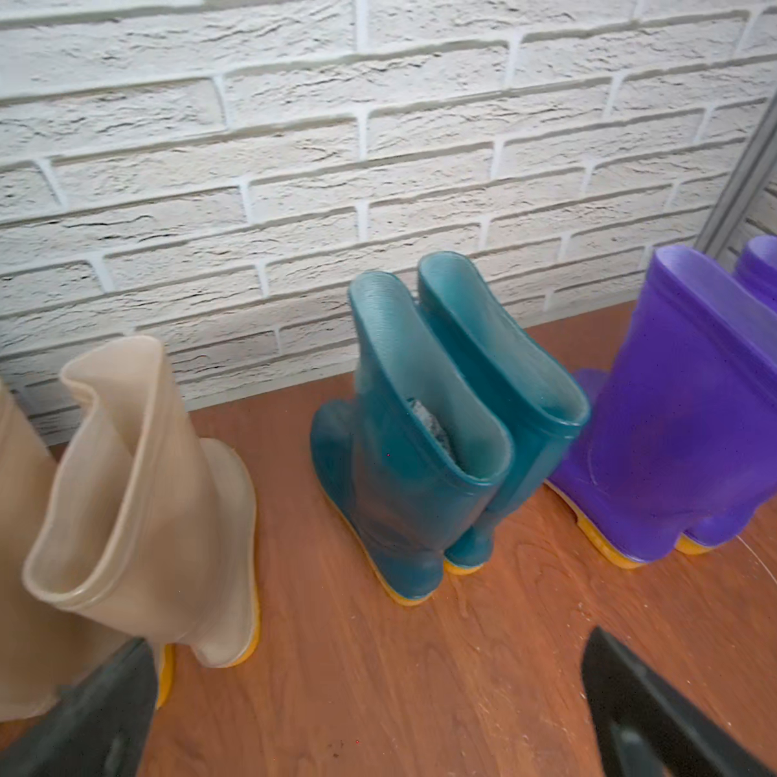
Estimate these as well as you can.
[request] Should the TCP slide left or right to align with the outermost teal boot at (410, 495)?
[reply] right
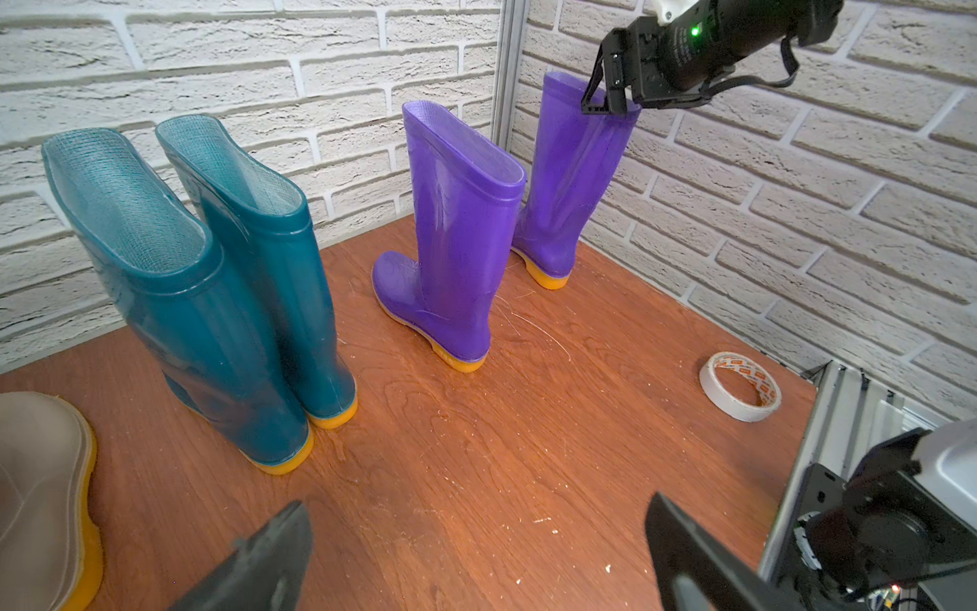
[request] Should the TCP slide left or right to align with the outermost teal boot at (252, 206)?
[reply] left
